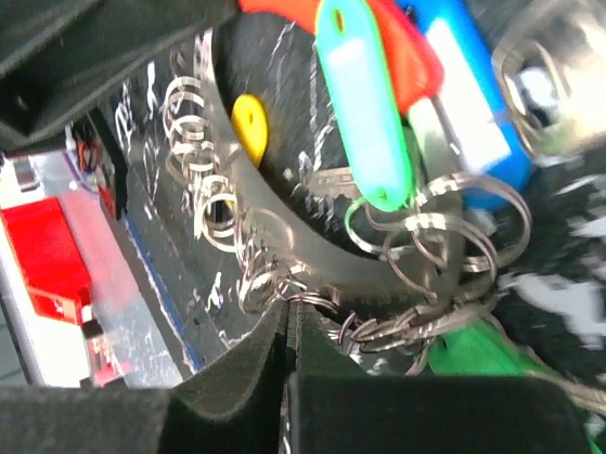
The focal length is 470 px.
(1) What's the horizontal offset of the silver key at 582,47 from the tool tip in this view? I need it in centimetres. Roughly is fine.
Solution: Right: 5 cm.
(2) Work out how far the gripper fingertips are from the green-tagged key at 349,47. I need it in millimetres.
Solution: Approx. 80 mm.
